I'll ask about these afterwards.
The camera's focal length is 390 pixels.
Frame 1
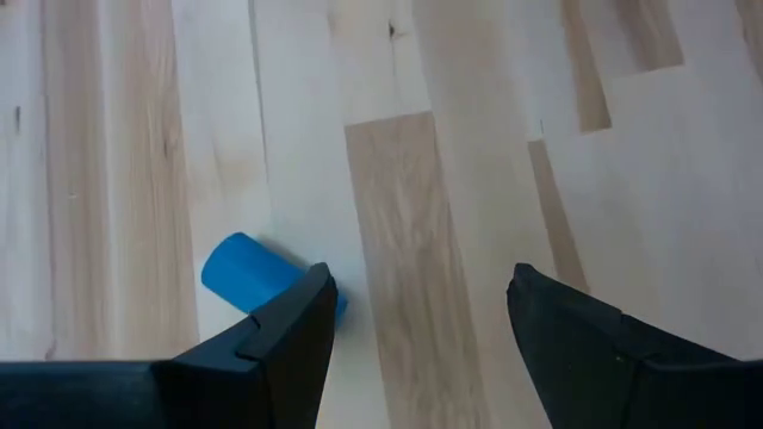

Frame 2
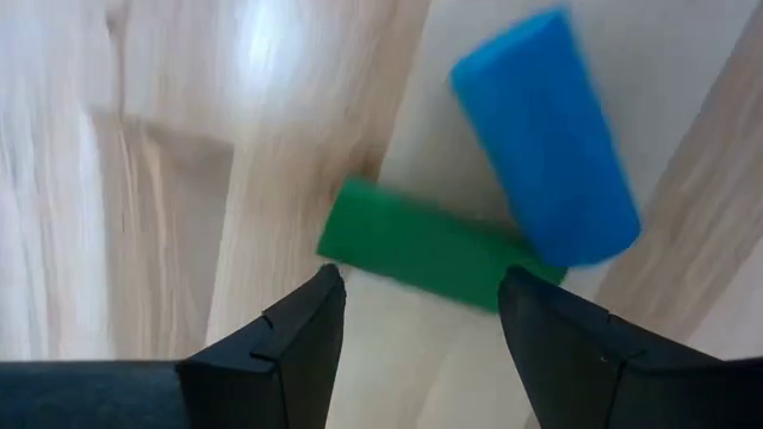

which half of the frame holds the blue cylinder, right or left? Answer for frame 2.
right
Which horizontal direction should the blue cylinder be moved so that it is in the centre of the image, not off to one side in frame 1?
right
